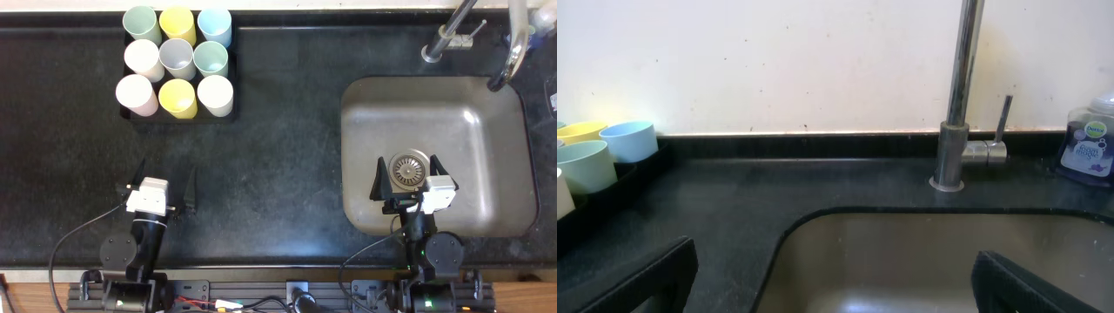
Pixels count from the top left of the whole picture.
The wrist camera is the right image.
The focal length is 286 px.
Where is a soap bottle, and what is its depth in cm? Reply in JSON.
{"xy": [1088, 142], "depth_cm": 40.3}
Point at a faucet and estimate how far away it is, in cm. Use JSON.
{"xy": [964, 96], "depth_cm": 36.2}
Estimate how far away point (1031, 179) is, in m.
0.424
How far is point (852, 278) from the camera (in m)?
0.421
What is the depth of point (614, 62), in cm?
48.0
